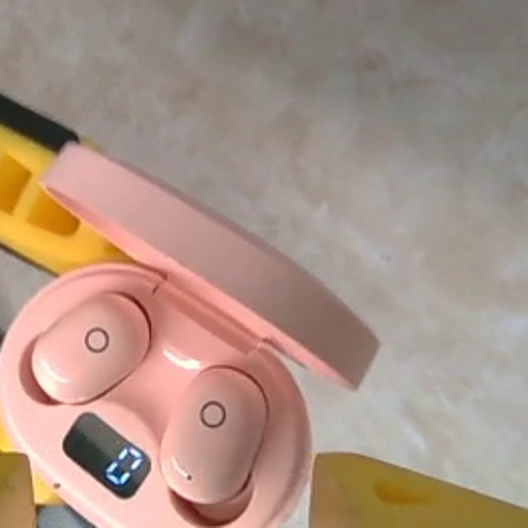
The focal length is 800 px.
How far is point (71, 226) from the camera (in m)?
0.15
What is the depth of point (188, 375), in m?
0.14
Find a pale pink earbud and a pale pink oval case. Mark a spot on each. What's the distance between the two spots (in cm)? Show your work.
Pale pink earbud: at (97, 343), depth ~ 13.4 cm
Pale pink oval case: at (148, 456), depth ~ 12.9 cm
Difference across the image ~ 2.0 cm
Depth difference = 13.4 - 12.9 = 0.5 cm
Distance = sqrt(difference across the image**2 + depth difference**2) = sqrt(2.0**2 + 0.5**2) = 2.1 cm
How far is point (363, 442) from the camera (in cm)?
38.9
